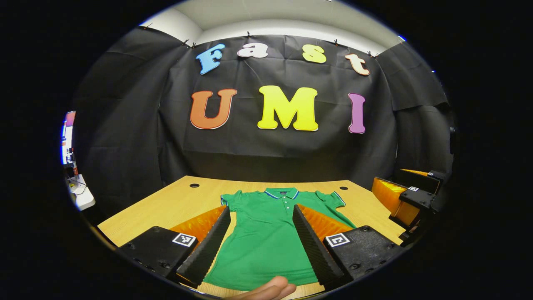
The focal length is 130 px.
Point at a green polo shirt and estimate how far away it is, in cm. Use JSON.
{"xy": [261, 253], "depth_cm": 23.2}
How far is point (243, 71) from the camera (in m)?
0.721
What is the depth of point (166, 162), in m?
0.729
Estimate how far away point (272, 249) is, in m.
0.247
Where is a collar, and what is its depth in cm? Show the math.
Position in the image: (272, 192)
Opposite edges: (265, 193), (298, 193)
Size in pixels = 298 − 265 = 33 px
Real size ≈ 15.3 cm
Distance from the camera = focal length × real size ÷ size in pixels = 130 × 15.3 ÷ 33 = 60.3 cm
